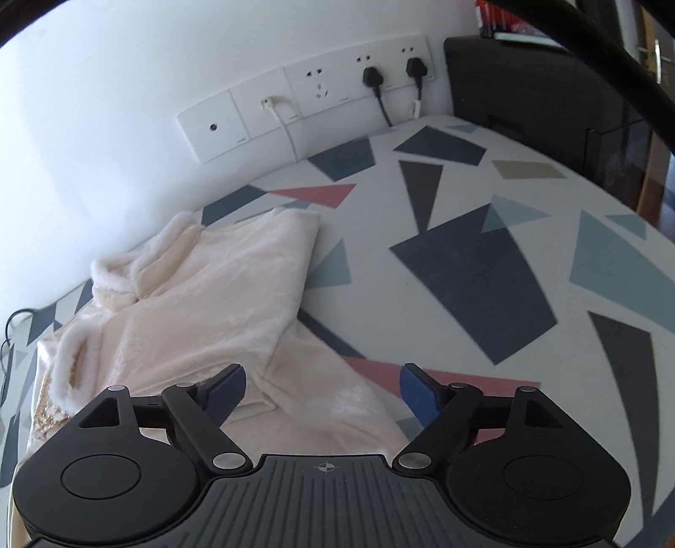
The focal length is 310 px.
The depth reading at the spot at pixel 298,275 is 24 cm.
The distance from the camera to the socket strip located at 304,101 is 42 cm.
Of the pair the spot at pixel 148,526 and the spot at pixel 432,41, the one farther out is the spot at pixel 432,41.
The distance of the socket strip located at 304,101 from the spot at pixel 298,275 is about 33 cm.
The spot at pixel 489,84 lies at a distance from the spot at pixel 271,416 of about 50 cm.
